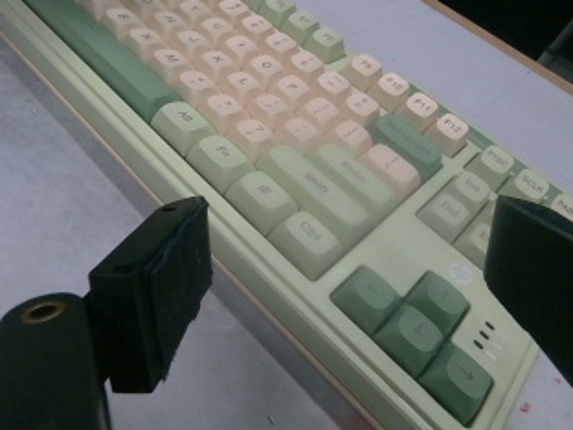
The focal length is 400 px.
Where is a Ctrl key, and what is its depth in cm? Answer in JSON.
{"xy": [302, 239], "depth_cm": 13.9}
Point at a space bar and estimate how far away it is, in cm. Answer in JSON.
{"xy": [127, 76], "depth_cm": 16.6}
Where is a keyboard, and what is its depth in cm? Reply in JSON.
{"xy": [254, 116], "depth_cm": 17.8}
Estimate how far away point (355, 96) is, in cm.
19.6
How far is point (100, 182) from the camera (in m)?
0.163
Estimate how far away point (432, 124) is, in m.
0.204
